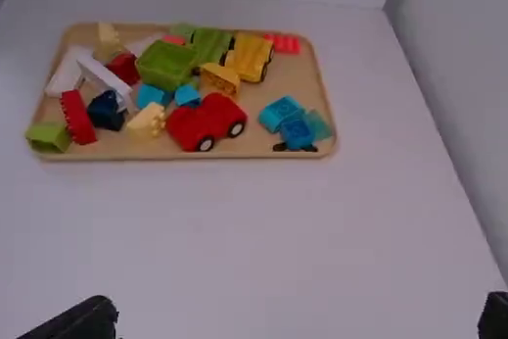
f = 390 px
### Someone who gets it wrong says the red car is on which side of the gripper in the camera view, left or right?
right

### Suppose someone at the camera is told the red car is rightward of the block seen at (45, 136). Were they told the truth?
yes

